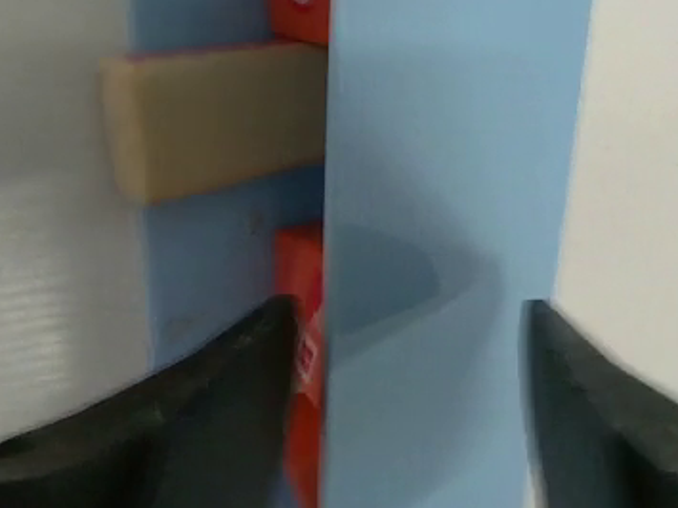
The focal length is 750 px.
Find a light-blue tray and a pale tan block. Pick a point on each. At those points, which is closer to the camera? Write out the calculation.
Light-blue tray: pixel (449, 111), depth ≈ 12.9 cm
Pale tan block: pixel (212, 123), depth ≈ 15.5 cm
Compare the depths: 12.9 < 15.5
Closer: light-blue tray
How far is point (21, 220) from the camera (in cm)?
15.9
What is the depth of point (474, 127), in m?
0.14
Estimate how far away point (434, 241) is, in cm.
13.7
